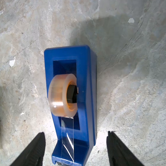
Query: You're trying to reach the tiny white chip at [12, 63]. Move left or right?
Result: left
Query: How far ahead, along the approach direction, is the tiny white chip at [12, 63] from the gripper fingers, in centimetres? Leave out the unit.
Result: 15.8
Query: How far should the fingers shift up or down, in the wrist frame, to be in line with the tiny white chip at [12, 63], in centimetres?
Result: up: 2.1
